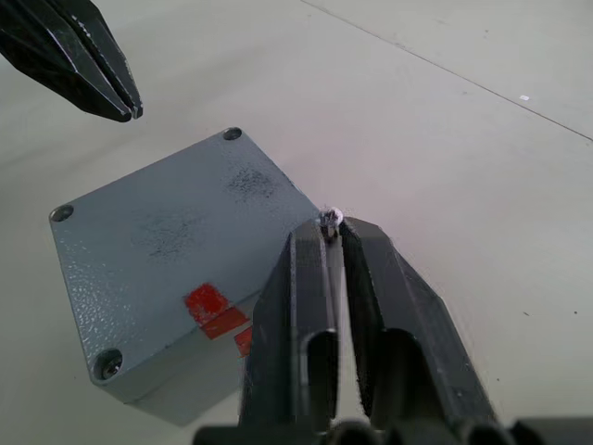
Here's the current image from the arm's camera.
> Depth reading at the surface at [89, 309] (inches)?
3.9
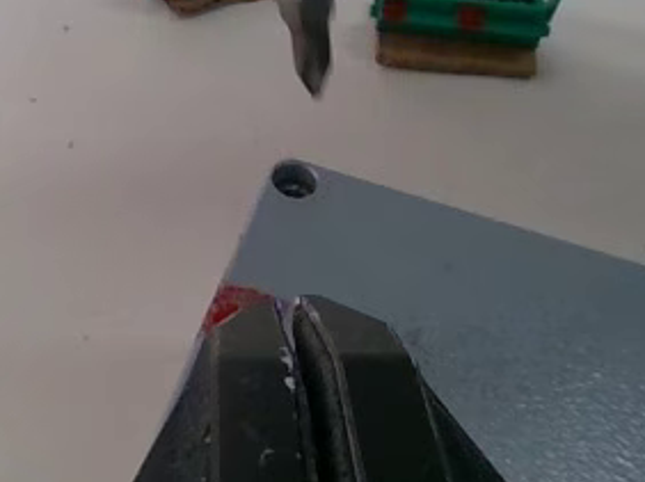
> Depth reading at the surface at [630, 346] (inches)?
5.1
